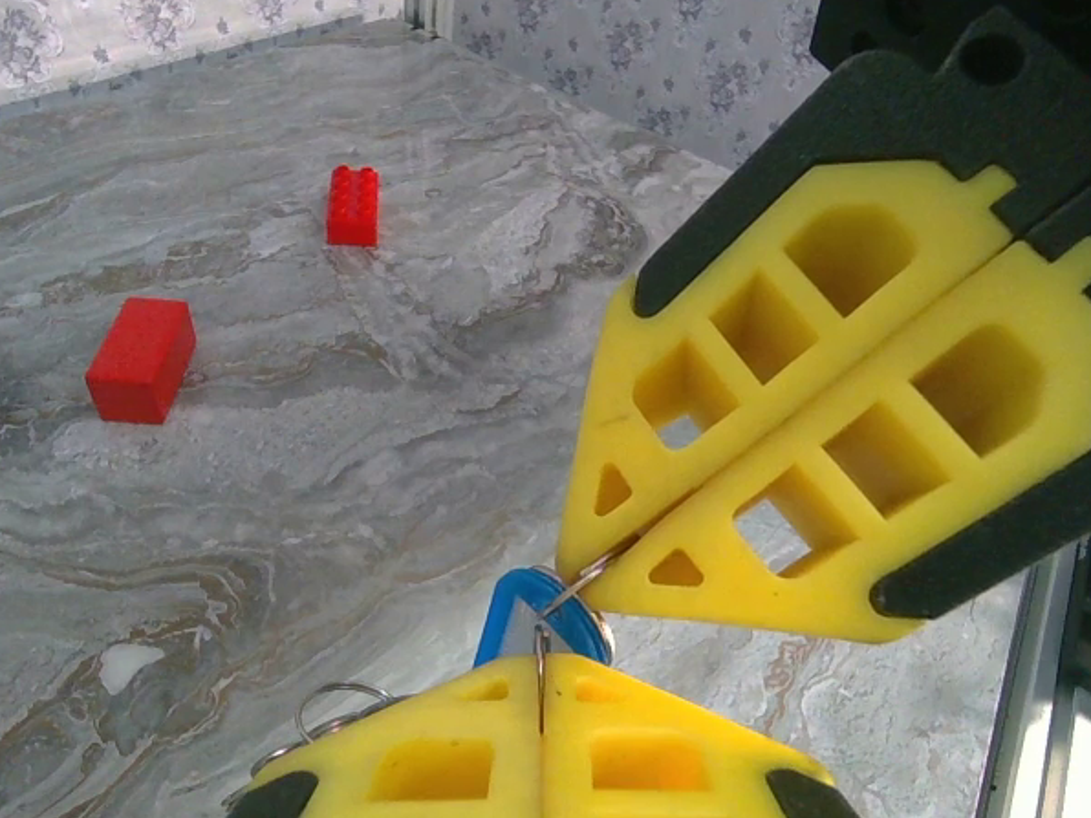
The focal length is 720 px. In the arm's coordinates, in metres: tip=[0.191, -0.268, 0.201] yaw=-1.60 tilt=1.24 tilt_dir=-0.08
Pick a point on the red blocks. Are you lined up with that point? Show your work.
Red blocks: at (138, 359)
Where the gripper would land if lowered vertically: below the image
Offset right in the image ≈ -0.163 m
Offset up in the image ≈ 0.215 m
Image right, in the arm's axes = (cos(yaw), sin(yaw)) = (cos(-1.60), sin(-1.60)) = (-0.029, -1.000)
Image up, in the arm's axes = (-sin(yaw), cos(yaw)) = (1.000, -0.029)
Move = offset right × image right + offset up × image up = -0.163 × (-0.029, -1.000) + 0.215 × (1.000, -0.029) = (0.220, 0.157) m
Goal = tip + move = (0.191, -0.268) + (0.220, 0.157) = (0.411, -0.111) m
Length of the move = √(0.220² + 0.157²) = 0.270 m
Lined up (within 0.02 m)? 0.270 ≥ 0.02, so no
